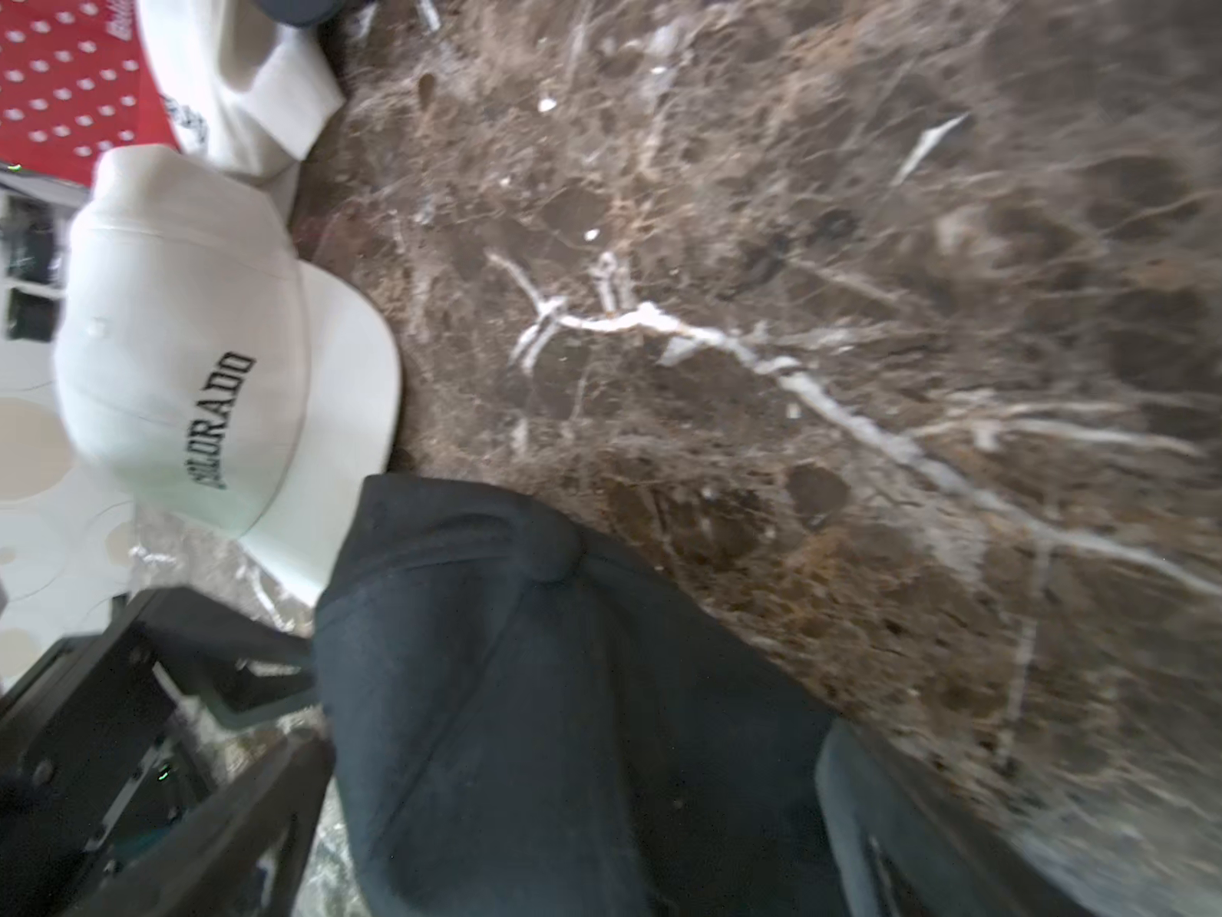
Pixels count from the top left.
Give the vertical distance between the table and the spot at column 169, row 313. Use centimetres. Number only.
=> 7.9
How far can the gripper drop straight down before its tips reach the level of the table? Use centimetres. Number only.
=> 7.7
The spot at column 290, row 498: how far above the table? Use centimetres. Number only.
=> 1.7
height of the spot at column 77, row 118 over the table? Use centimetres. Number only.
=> 7.6
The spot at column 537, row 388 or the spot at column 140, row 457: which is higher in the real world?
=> spot at column 140, row 457
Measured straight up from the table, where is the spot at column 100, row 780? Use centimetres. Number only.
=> 11.3
